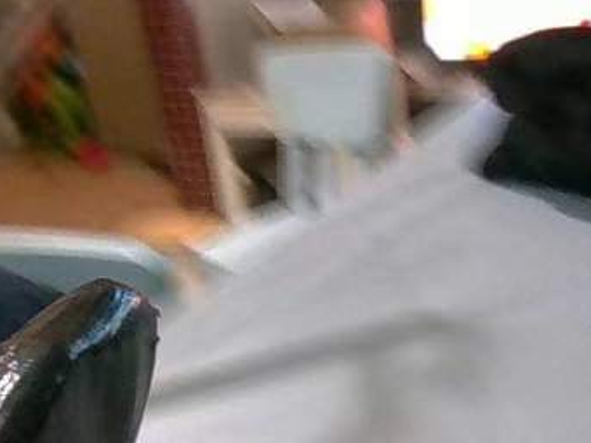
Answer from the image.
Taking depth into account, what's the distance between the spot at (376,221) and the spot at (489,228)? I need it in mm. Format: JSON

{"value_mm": 45}

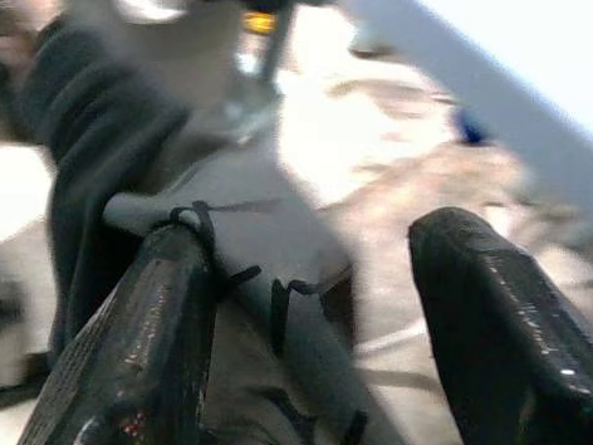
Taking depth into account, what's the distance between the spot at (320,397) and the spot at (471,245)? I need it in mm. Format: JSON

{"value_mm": 38}

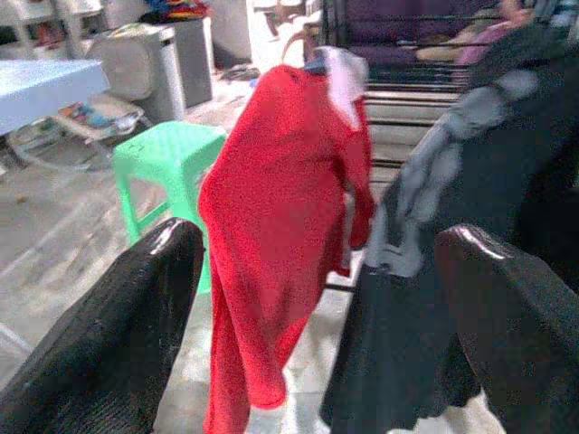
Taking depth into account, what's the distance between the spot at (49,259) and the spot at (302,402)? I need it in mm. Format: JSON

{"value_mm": 985}

